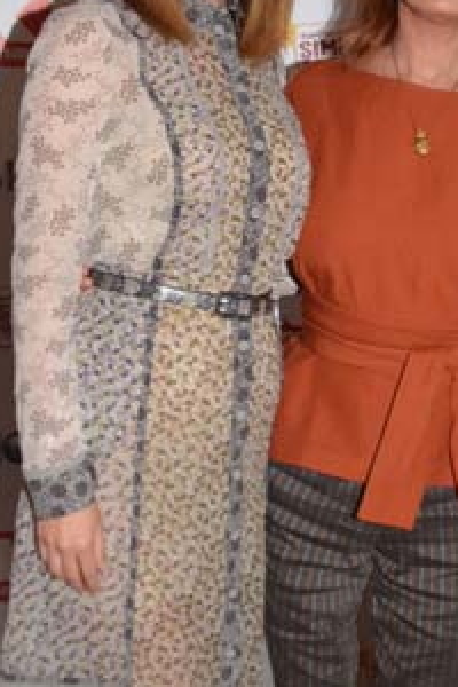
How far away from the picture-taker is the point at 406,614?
1.71 metres

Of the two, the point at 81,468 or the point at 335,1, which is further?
the point at 335,1

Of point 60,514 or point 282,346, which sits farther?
point 282,346

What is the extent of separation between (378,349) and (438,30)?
386mm

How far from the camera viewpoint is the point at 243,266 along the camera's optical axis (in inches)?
60.8

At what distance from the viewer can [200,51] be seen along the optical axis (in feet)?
5.01

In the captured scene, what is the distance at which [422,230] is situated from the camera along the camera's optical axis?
1592 millimetres

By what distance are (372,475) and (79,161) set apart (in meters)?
0.53

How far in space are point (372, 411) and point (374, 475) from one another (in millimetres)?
81

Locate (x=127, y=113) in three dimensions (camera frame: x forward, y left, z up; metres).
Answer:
(1.44, 0.11, 0.24)

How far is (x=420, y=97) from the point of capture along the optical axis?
1.62 m

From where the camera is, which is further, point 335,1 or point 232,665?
point 335,1

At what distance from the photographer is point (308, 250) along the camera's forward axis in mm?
1635

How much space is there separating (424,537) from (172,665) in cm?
37

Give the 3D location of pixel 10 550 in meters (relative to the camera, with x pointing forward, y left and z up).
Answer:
(2.12, 0.36, -0.34)

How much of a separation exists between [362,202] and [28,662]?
68cm

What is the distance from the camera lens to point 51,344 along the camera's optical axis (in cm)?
143

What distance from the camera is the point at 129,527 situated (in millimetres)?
1527

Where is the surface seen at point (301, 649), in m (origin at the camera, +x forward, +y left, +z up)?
(1.69, -0.10, -0.40)

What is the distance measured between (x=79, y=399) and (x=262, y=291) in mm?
269

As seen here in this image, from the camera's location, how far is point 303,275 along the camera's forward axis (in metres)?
1.67
